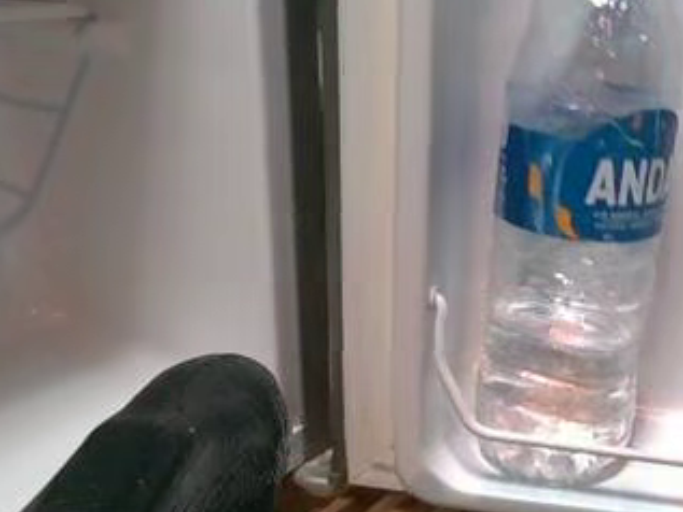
Which is nearer in depth, the spot at (304,340) or the spot at (154,424)?
(a) the spot at (154,424) (b) the spot at (304,340)
Answer:
a
Let me know the depth of the spot at (175,44).
(a) 402 millimetres (b) 865 millimetres
Answer:
a
What distance separates the spot at (63,304) from the camera?
(a) 736 millimetres (b) 1120 millimetres (c) 484 millimetres (d) 318 millimetres
Answer:
c
Does the spot at (149,76) lie beyond 1000 millimetres of the camera?
(a) Yes (b) No
Answer:
b
What is the direct line distance between the spot at (242,39) and the spot at (235,276)?
(a) 64 millimetres (b) 109 millimetres (c) 187 millimetres
Answer:
b
Report the depth value at the spot at (242,39).
(a) 1443 millimetres (b) 733 millimetres (c) 373 millimetres (d) 189 millimetres
Answer:
c
How far do you reckon the spot at (149,76) is from the spot at (154,424)?
(a) 359 millimetres (b) 677 millimetres
Answer:
a
